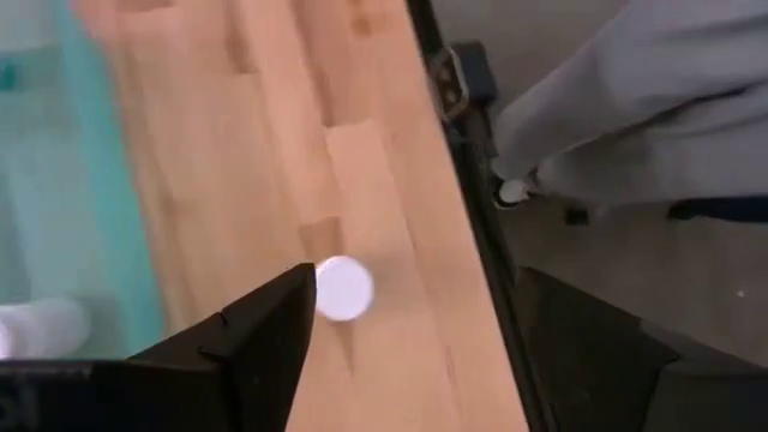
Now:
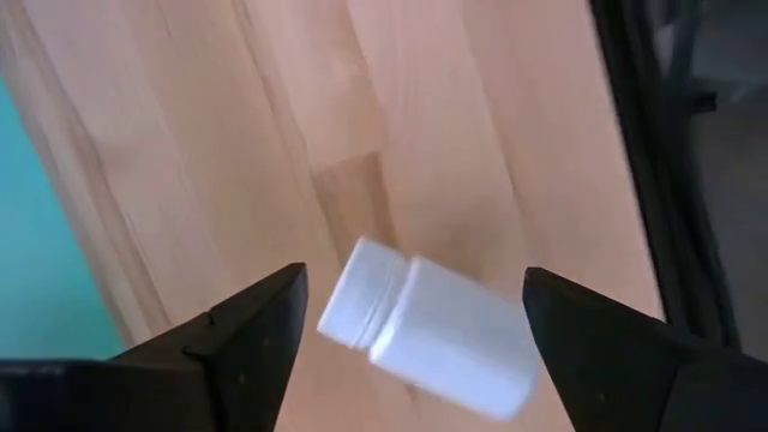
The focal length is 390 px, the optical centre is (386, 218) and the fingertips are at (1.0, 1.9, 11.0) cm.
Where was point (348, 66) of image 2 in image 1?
[325, 169]
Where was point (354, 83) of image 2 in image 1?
[328, 178]
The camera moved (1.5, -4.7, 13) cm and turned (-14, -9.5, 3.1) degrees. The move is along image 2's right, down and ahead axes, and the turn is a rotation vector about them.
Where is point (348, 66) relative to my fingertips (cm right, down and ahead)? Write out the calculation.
Match in image 1: (325, 169)
Lens distortion: small
Corrected for the turn = (325, 169) rotated by (14, 9.5, -3.1) degrees = (383, 70)
Disparity in x = 383 - 348 = 35 px
Pixels from centre = 383 - 386 = -3 px
Depth = (focal length × move right - pixels from centre × move ahead) / disparity = (390 × 1.5 - (-3) × 13) / 35 = (585 - (-39)) / 35 = 624 / 35 = 17.8 cm
Right of the camera = (x - centre x) × depth / focal length = (348 - 386) × 17.8 / 390 = -1.7 cm
Down from the camera = (y - centre y) × depth / focal length = (66 - 218) × 17.8 / 390 = -6.9 cm
Offset = (right, down, depth) - fingertips = (-1.7, -6.9, 17.8) - (1.0, 1.9, 11.0) = (-2.7, -8.8, 6.8) cm
Would the fingertips close on that exact spot? no
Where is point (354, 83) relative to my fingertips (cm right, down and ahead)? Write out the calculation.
Match in image 1: (328, 178)
Lens distortion: small
Corrected for the turn = (328, 178) rotated by (14, 9.5, -3.1) degrees = (387, 80)
Disparity in x = 387 - 354 = 33 px
Pixels from centre = 387 - 386 = 1 px
Depth = (focal length × move right - pixels from centre × move ahead) / disparity = (390 × 1.5 - 1 × 13) / 33 = (585 - 13) / 33 = 572 / 33 = 17.3 cm
Right of the camera = (x - centre x) × depth / focal length = (354 - 386) × 17.3 / 390 = -1.4 cm
Down from the camera = (y - centre y) × depth / focal length = (83 - 218) × 17.3 / 390 = -6.0 cm
Offset = (right, down, depth) - fingertips = (-1.4, -6.0, 17.3) - (1.0, 1.9, 11.0) = (-2.4, -7.9, 6.3) cm
Would the fingertips close on that exact spot? no
